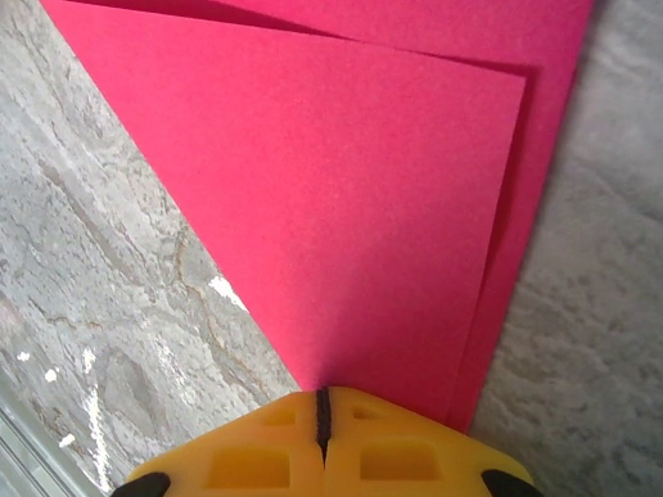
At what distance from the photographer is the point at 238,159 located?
84mm

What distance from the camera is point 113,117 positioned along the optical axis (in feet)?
0.349

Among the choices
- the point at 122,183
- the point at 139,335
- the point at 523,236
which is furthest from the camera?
the point at 139,335

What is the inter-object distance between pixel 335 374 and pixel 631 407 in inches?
1.77

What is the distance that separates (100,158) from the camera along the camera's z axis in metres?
0.115

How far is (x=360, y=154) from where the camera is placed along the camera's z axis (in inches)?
2.73

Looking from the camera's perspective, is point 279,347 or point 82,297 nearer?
point 279,347

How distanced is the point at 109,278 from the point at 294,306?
6.7 centimetres

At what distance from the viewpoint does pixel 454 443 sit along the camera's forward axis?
0.234ft

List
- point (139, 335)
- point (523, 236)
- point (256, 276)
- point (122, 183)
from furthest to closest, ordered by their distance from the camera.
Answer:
point (139, 335) → point (122, 183) → point (256, 276) → point (523, 236)

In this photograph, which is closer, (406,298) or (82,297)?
(406,298)

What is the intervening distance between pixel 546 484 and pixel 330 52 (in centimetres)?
6.9

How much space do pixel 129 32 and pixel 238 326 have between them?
6.1 centimetres

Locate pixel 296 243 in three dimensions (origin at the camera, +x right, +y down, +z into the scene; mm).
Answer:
(-6, -1, 83)

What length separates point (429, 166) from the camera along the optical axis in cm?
6.4

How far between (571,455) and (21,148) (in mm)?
149

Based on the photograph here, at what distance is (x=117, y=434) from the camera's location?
165mm

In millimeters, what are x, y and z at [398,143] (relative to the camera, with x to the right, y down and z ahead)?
(9, -14, 65)

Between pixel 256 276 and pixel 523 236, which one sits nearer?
pixel 523 236

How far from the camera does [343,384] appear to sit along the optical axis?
0.090 meters

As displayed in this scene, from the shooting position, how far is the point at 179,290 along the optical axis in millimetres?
114

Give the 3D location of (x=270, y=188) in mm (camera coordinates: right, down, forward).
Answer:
(-10, -10, 82)

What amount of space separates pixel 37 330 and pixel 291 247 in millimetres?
139
